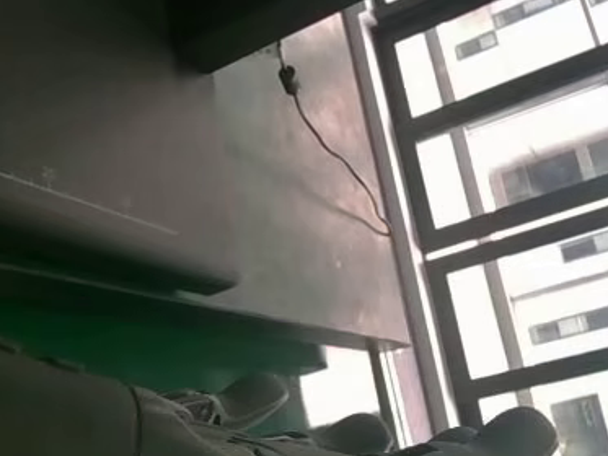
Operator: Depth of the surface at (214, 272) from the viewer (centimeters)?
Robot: That's 39.6 centimeters.
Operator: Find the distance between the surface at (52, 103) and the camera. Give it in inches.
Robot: Around 12.7 inches.
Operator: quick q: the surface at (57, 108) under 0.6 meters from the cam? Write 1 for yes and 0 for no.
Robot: 1
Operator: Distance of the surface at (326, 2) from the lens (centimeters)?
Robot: The surface at (326, 2) sits about 40.0 centimeters away.
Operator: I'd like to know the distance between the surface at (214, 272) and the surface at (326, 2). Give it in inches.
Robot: Just about 6.5 inches.
